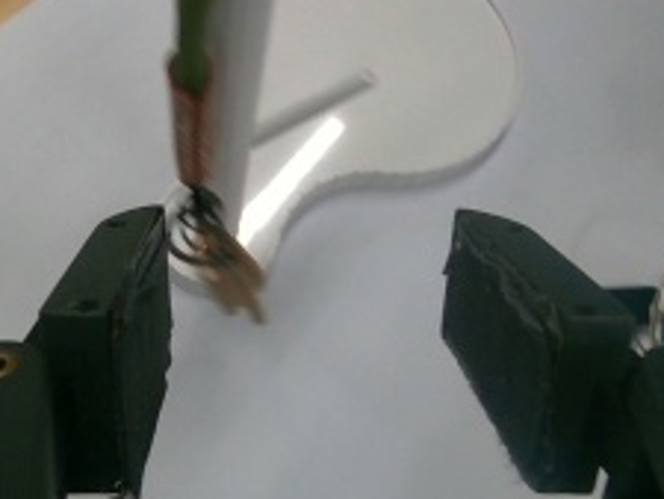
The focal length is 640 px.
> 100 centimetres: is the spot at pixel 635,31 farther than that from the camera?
No
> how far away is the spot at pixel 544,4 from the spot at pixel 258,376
29.9 centimetres
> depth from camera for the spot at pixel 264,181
30.8 centimetres
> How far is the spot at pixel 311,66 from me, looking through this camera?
34.4 centimetres
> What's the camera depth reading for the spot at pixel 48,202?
29.3 centimetres
